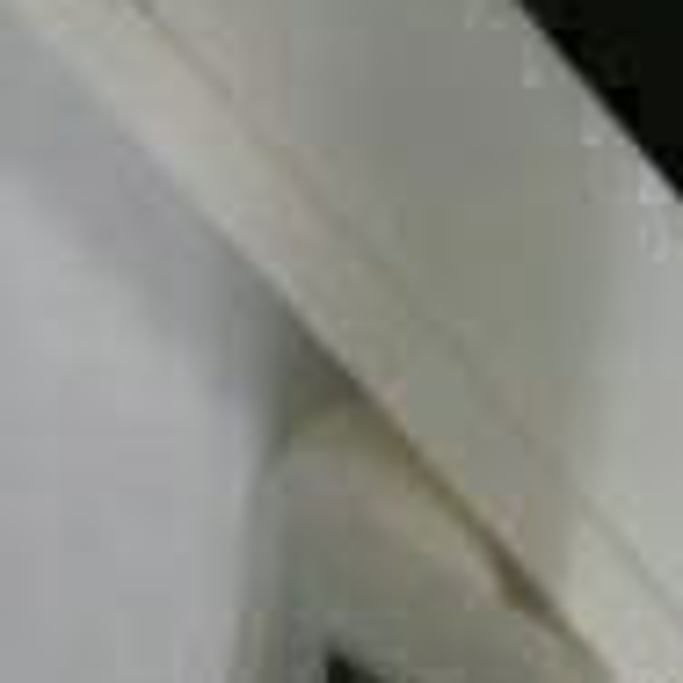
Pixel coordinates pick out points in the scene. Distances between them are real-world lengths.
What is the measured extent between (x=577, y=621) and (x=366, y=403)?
0.03m

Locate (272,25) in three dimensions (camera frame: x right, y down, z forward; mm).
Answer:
(-6, -17, 109)

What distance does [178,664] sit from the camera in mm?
146

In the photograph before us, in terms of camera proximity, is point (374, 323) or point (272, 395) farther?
point (272, 395)

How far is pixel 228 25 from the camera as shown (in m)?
0.11

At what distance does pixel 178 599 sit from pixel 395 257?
47 millimetres

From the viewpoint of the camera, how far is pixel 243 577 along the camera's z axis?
14.0 centimetres

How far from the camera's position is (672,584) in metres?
0.12

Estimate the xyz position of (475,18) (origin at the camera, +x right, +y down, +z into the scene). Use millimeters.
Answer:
(13, -17, 109)

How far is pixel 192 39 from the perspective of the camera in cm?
11.0

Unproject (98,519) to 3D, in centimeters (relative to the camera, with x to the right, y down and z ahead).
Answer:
(-3.0, 1.2, 14.3)

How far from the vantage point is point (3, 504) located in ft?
0.47

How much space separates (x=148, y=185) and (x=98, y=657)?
3.4cm

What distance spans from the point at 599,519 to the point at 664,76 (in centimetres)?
3.9

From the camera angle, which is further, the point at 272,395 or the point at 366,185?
the point at 272,395

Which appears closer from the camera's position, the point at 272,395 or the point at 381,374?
the point at 381,374

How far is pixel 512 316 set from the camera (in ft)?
0.37

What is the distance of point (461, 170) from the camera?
0.11m

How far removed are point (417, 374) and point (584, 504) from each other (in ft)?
0.06

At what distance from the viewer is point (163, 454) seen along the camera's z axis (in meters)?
0.14
